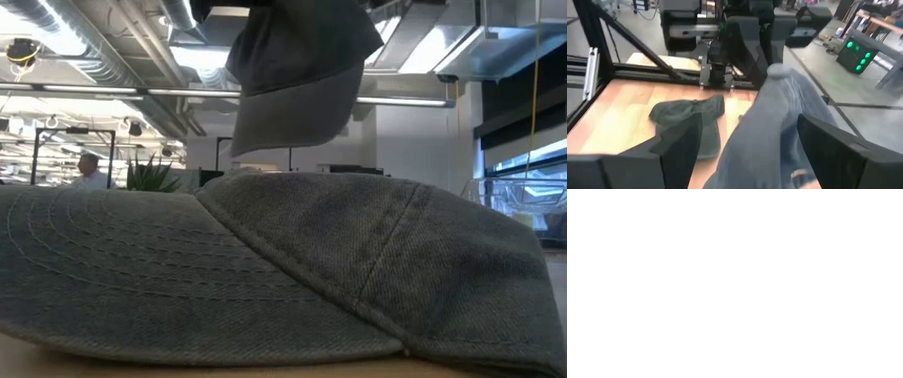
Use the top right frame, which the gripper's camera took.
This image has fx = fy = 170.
Is the lifted cap at pixel <777, 121> leftward or rightward of the gripper?
right

